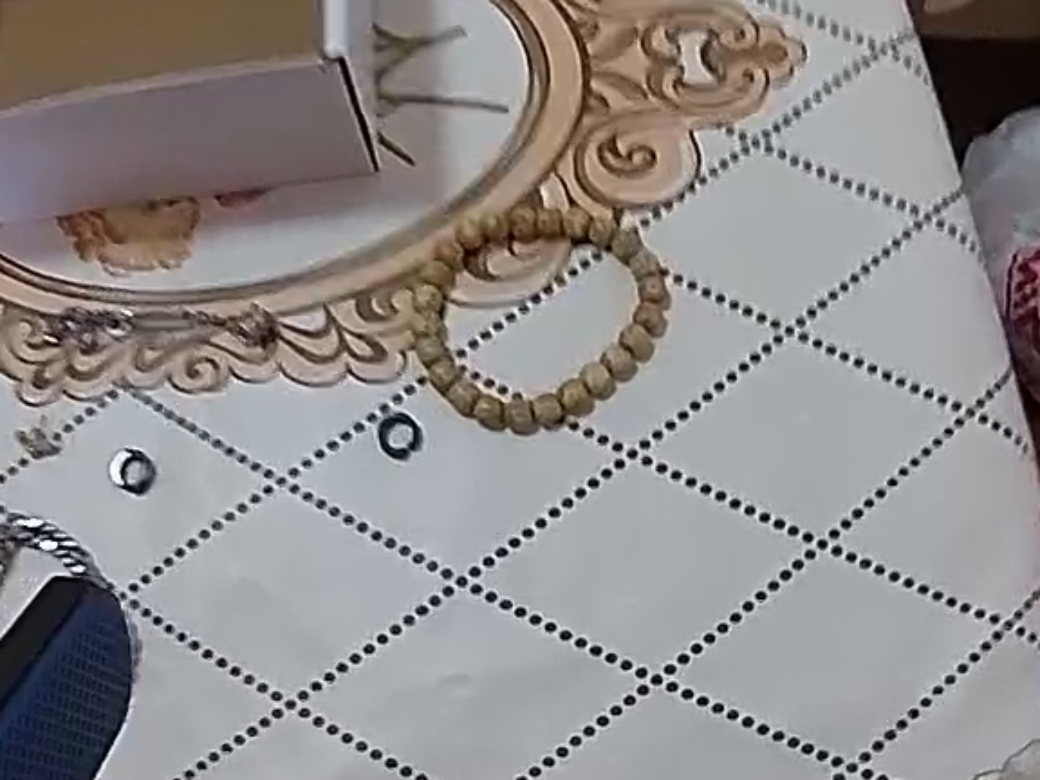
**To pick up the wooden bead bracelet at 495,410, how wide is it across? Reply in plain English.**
The real width of the wooden bead bracelet at 495,410 is roughly 3.1 inches.

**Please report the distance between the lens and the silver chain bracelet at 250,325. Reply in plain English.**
Along the camera's viewing axis, the silver chain bracelet at 250,325 is 13.8 inches out.

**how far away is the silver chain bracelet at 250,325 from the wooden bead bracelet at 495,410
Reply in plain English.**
The wooden bead bracelet at 495,410 and the silver chain bracelet at 250,325 sit about 3.4 inches from each other.

